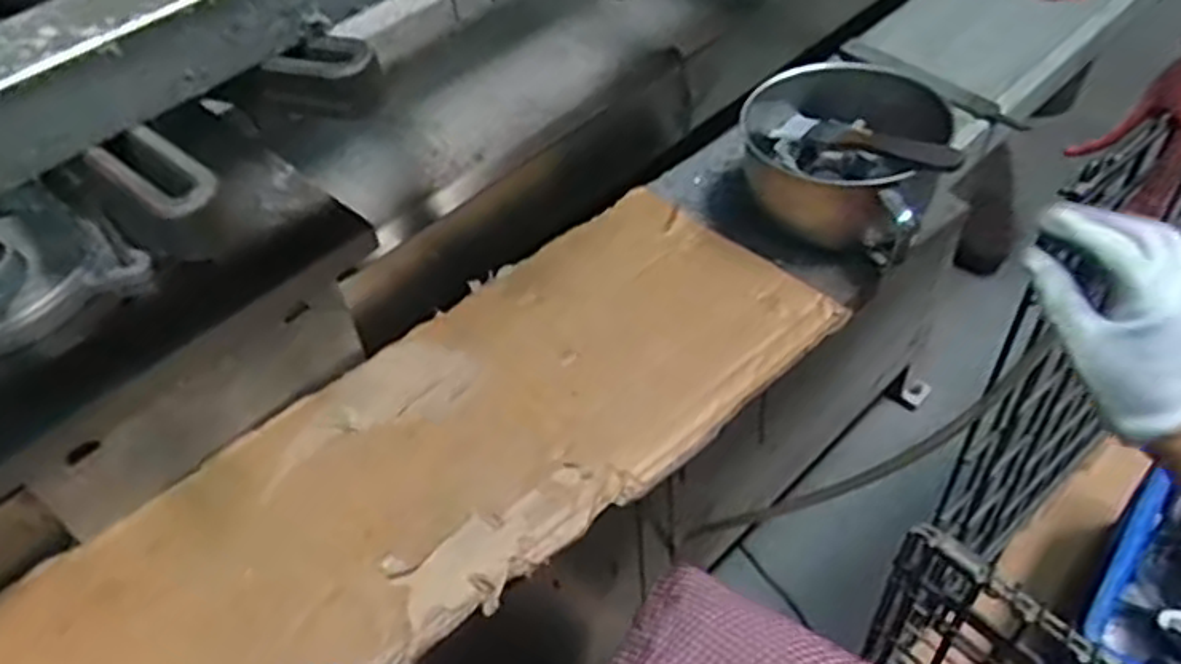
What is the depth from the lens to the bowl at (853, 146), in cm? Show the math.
Edges: (740, 162), (963, 160)
Real size across the line of sight ~ 16.5 cm
Size in the image = sqrt((963 - 740)**2 + (162 - 160)**2) = 223 px
Focal length ~ 930 px
Distance = focal length * real size / size in the image = 930 * 16.5 / 223 = 68.8 cm
